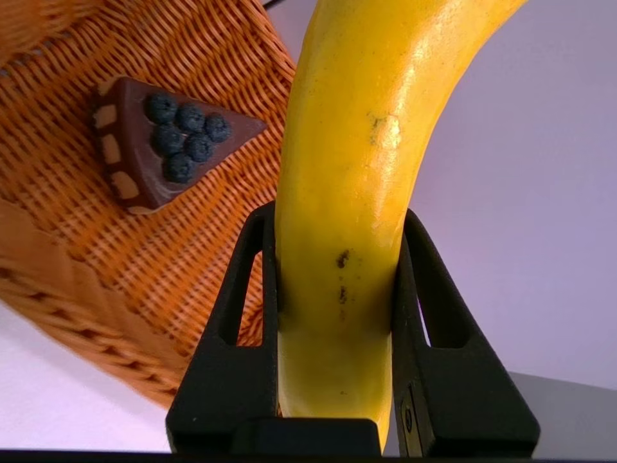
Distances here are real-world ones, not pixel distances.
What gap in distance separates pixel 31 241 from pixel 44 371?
0.279ft

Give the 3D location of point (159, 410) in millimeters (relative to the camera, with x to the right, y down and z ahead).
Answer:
(-101, 121, 275)

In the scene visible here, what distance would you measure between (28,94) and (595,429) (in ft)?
2.186

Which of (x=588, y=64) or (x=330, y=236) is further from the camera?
(x=588, y=64)

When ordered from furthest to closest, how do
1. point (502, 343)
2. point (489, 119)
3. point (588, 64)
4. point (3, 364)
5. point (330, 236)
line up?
point (502, 343) > point (489, 119) > point (588, 64) > point (3, 364) > point (330, 236)

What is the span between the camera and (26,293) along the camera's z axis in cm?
14.2

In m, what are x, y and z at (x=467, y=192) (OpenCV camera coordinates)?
(0.131, -0.032, 0.350)

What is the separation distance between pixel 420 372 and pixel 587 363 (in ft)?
1.595

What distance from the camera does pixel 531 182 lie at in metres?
0.331

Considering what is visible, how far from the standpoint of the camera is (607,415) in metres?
0.504

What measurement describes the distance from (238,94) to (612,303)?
0.378 m

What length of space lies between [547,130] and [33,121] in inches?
12.69

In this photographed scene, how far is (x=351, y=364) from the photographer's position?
104 mm

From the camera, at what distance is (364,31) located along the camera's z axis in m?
0.077

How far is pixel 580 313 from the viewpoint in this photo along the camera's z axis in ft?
1.341

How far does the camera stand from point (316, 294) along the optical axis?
97 millimetres

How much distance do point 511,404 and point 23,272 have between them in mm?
153

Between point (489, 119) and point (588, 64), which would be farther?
point (489, 119)

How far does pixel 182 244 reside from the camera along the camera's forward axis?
0.279m

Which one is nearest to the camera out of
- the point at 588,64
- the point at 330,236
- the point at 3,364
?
the point at 330,236

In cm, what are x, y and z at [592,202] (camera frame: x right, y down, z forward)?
(21.6, -2.2, 32.5)

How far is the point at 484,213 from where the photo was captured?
359mm
